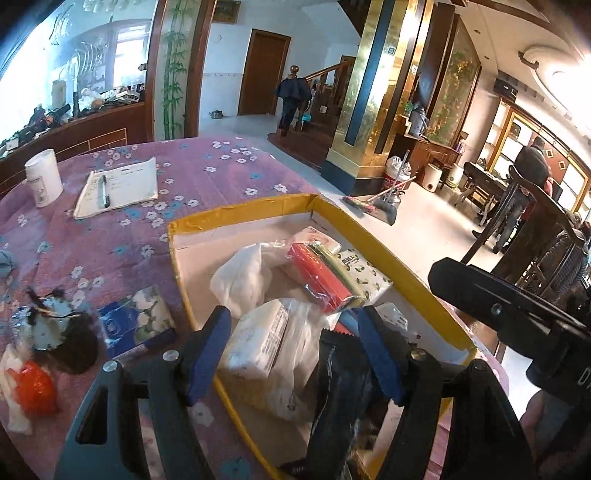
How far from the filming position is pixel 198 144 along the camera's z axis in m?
0.541

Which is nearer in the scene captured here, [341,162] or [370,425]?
[370,425]

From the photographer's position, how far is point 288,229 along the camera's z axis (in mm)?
331

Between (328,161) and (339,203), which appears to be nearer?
(339,203)

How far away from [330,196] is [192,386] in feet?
6.961

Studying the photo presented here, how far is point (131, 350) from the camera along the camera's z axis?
0.470 feet

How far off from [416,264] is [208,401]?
178.9 centimetres

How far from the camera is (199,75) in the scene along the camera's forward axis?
2.723 feet

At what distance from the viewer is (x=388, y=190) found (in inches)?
80.63

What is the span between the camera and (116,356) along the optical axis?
5.22 inches

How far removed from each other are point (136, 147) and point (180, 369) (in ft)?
2.109

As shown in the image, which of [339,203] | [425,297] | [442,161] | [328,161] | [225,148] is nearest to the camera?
[425,297]

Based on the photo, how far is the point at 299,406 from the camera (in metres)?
0.131

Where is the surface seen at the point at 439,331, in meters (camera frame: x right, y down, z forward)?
(0.173, 0.099, 0.219)

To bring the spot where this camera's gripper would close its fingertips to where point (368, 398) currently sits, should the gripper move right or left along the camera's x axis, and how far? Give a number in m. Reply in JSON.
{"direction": "right", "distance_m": 0.049}

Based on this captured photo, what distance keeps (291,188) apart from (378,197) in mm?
1895

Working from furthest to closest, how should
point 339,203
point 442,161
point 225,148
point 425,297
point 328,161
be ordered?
point 442,161 > point 328,161 > point 339,203 > point 225,148 > point 425,297

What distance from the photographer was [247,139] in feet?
9.855

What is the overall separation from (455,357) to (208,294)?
29.0 cm

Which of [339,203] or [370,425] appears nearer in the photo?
[370,425]

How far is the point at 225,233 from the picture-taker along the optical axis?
0.289 metres

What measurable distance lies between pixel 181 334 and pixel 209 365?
133mm

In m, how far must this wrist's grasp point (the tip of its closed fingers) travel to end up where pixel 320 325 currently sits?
0.063

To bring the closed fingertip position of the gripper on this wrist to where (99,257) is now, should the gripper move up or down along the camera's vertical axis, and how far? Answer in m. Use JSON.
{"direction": "up", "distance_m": 0.023}

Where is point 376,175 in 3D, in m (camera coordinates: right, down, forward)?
(0.846, -0.771, 2.185)

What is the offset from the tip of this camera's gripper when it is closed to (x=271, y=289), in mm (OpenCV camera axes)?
(-24, 7, 102)

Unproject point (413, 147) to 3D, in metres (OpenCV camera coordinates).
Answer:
(1.308, -1.130, 2.086)
